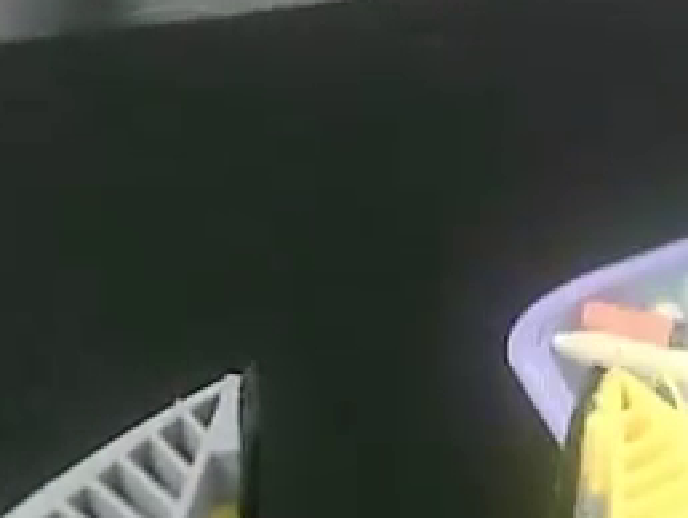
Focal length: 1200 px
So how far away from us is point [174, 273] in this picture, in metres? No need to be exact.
0.42 metres

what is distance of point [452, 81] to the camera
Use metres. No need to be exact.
0.49 metres

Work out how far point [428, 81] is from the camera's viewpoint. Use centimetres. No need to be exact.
49 centimetres

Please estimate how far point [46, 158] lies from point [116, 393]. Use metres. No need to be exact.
0.14 metres

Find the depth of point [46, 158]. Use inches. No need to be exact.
19 inches

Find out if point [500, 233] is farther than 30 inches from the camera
No

